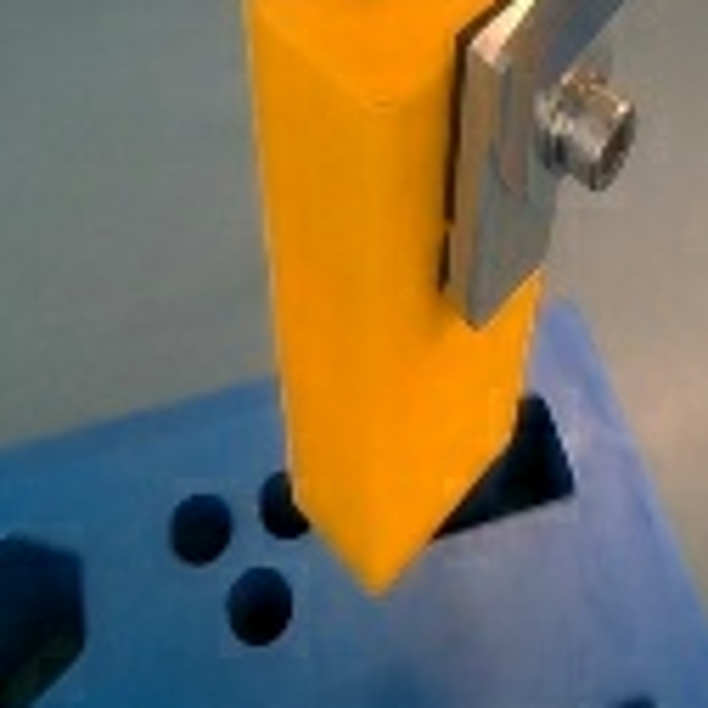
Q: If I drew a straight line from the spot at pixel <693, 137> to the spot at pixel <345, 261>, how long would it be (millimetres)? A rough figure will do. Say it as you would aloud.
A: three hundred thirty millimetres
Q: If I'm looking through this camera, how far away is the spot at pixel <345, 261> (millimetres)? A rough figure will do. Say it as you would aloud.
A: one hundred thirty-three millimetres
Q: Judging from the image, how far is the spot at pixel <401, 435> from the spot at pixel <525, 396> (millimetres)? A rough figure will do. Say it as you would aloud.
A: one hundred twenty-nine millimetres
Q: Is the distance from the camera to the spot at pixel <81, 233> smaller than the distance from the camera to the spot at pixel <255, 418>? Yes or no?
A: no
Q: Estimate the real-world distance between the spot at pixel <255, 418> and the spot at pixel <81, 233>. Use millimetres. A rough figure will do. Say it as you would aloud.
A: one hundred forty-nine millimetres
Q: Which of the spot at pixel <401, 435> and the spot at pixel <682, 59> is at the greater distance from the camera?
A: the spot at pixel <682, 59>
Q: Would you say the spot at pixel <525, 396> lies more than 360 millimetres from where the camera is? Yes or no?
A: no
